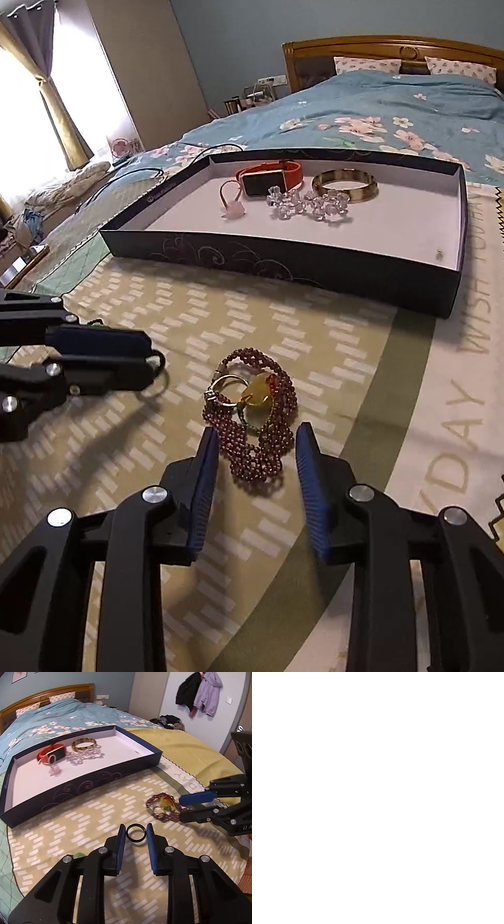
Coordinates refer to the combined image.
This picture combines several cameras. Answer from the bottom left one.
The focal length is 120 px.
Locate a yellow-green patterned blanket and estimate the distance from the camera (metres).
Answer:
(95, 819), 0.143 metres

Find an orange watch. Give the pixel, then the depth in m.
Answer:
(52, 753), 0.191 m

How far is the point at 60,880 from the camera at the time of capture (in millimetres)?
49

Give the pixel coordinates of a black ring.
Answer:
[136,832]

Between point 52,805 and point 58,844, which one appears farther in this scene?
point 52,805

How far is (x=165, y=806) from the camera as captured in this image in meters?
0.161

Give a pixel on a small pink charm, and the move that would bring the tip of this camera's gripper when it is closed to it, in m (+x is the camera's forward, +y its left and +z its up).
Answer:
(54, 770), offset (0.054, 0.140, 0.083)

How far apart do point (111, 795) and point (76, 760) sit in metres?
0.114

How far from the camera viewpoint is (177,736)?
1.306 ft

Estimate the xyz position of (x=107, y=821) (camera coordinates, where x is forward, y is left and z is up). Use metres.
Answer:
(0.143, 0.023, -0.028)

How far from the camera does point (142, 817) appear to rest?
15.1 cm

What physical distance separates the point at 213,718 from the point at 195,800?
162.5 centimetres

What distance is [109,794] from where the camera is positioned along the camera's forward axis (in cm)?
17.1

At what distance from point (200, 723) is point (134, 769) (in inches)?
65.58

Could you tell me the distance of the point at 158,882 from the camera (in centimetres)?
9.8

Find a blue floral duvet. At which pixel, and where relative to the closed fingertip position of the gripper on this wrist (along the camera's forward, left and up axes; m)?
(57, 720), offset (0.528, 0.556, 0.618)

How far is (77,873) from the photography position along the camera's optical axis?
6.6 centimetres

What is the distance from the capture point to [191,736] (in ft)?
1.444

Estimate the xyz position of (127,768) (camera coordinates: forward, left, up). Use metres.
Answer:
(0.187, -0.002, 0.047)

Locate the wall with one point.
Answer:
[226,686]

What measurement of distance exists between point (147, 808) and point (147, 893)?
0.109 m

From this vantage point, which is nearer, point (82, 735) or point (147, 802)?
point (147, 802)
